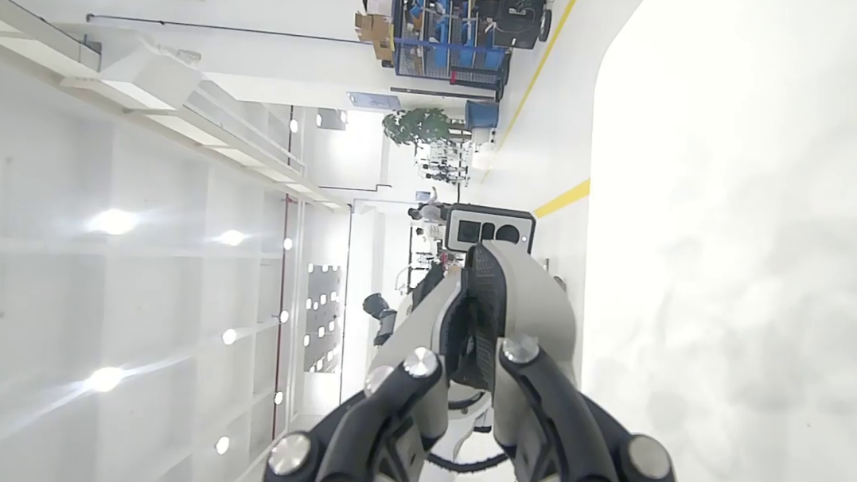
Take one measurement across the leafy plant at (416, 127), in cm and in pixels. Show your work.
True size ≈ 111.8 cm
Endpoints: (385, 133), (451, 122)
Size in the image = √((451 − 385)² + (133 − 122)²) = 67 px
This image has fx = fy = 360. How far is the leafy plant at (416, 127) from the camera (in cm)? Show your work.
Distance = focal length × true size / size in the image = 360 × 111.8 / 67 = 600.7 cm
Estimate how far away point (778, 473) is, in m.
0.206
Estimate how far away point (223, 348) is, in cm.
551.0
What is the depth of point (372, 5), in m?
4.522
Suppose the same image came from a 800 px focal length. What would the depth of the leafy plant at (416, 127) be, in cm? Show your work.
Distance = focal length × true size / size in the image = 800 × 111.8 / 67 = 1334.9 cm
